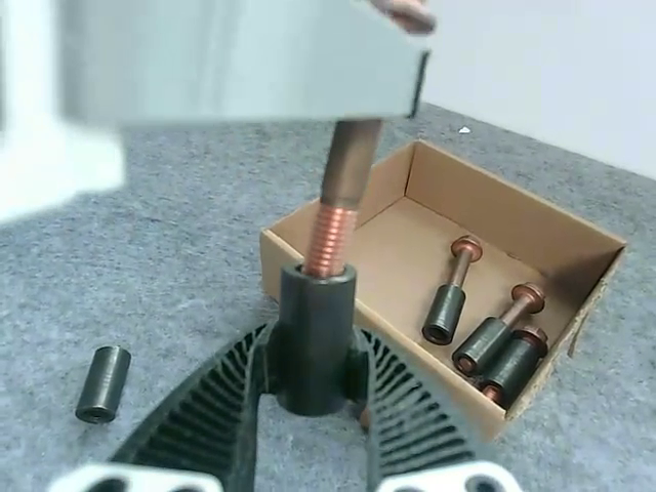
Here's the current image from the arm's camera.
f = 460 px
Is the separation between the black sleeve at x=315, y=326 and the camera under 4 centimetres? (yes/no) no
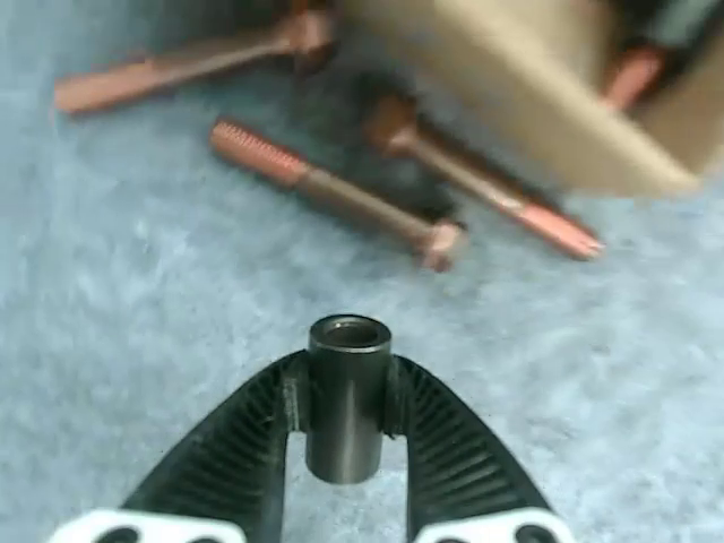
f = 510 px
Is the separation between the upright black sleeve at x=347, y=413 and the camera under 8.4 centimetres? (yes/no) no
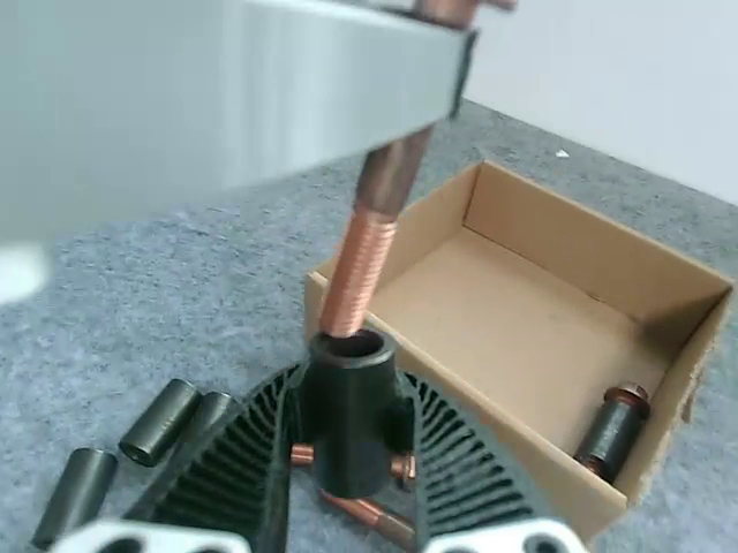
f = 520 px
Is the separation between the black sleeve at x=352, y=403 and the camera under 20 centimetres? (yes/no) yes
